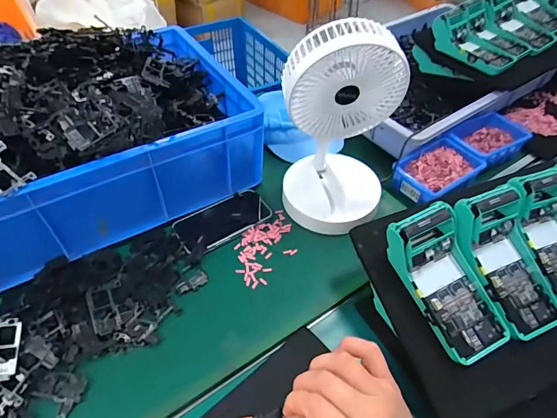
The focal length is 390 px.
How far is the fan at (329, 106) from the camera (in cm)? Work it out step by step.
Edge pixels: (363, 18), (309, 230)
Real size ≈ 30.8 cm
Apparent size = √((363 - 309)² + (230 - 18)²) = 219 px
Depth = focal length × real size / apparent size = 390 × 30.8 / 219 = 54.8 cm
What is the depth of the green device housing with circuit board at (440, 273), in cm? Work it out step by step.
Edge pixels: (411, 215), (479, 359)
Real size ≈ 18.5 cm
Apparent size = √((479 - 411)² + (359 - 215)²) = 159 px
Depth = focal length × real size / apparent size = 390 × 18.5 / 159 = 45.4 cm
